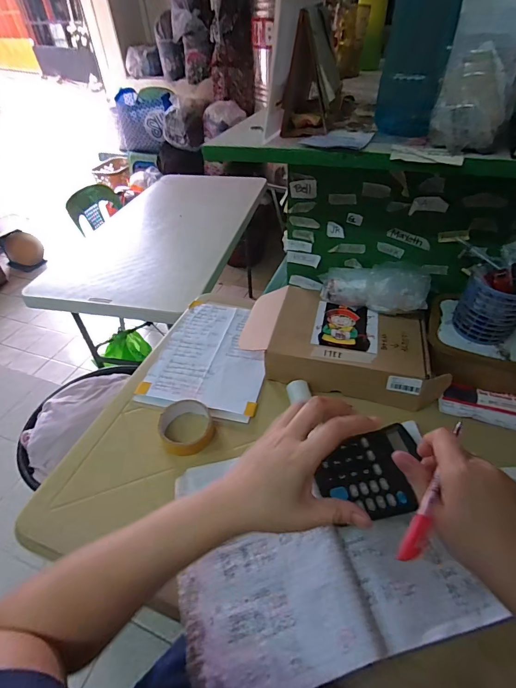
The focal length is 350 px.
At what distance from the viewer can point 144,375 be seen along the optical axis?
664 millimetres

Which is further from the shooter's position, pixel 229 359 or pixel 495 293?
pixel 229 359

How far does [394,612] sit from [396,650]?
31 mm

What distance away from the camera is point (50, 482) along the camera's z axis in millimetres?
512

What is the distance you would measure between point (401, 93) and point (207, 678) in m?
0.72

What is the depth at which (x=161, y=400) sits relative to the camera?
2.056 ft

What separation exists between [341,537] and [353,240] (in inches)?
19.30

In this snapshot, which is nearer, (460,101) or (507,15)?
(507,15)

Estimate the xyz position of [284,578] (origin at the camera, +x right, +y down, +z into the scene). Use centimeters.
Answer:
(3.0, 26.8, 40.4)

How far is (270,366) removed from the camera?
1.996ft

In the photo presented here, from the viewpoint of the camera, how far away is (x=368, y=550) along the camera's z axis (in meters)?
0.43

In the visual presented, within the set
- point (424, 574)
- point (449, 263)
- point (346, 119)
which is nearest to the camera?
point (424, 574)

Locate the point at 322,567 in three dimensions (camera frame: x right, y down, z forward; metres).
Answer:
(0.074, 0.256, 0.405)

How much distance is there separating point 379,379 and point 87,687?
0.99 metres

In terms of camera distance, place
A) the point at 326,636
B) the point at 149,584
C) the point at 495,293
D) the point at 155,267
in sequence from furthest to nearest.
the point at 155,267, the point at 495,293, the point at 326,636, the point at 149,584

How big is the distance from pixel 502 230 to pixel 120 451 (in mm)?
698

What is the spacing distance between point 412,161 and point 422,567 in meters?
0.49

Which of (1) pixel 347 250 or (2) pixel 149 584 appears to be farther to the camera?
(1) pixel 347 250

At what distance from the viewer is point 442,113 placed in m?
0.41

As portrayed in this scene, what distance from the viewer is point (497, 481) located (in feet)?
0.97

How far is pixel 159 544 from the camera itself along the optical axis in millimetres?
323

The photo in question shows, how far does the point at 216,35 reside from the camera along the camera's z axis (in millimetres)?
2221

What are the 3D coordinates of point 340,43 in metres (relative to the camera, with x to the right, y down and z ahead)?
(0.209, -0.759, 0.893)
